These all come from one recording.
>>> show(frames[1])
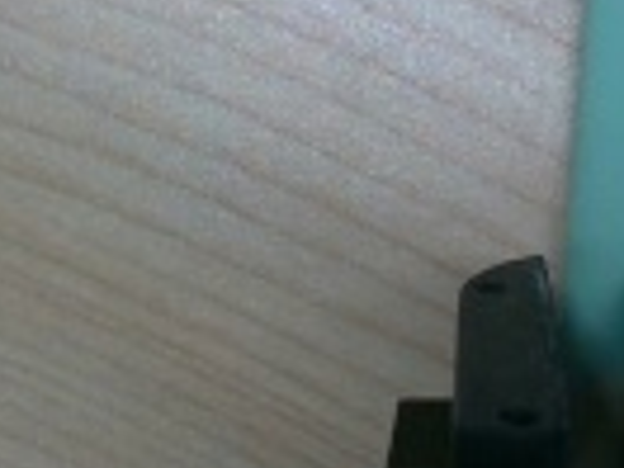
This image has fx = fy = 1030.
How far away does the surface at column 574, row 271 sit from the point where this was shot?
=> Approximately 0.093 metres.
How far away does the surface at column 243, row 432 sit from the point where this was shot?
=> Looks like 0.116 metres.
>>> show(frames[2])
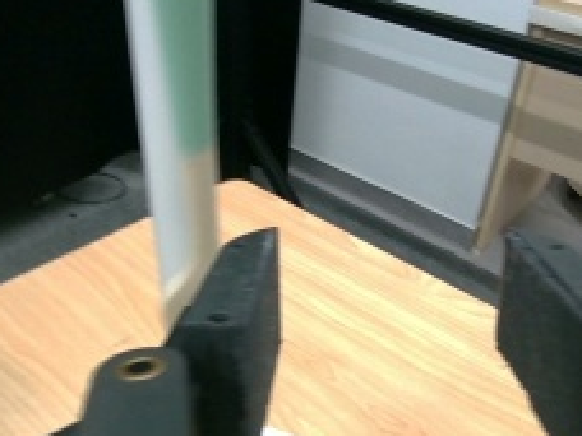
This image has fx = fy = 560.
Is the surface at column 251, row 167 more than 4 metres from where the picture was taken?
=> No
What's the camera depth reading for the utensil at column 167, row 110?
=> Close to 0.161 metres.
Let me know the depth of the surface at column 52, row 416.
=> About 0.442 metres.
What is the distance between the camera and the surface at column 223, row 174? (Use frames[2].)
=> Somewhere near 1.730 metres.
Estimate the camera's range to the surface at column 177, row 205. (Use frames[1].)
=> Its depth is about 0.118 metres.
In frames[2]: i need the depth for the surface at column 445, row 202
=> It's 1.639 metres away.
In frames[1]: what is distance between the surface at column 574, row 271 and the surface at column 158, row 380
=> ~0.049 metres
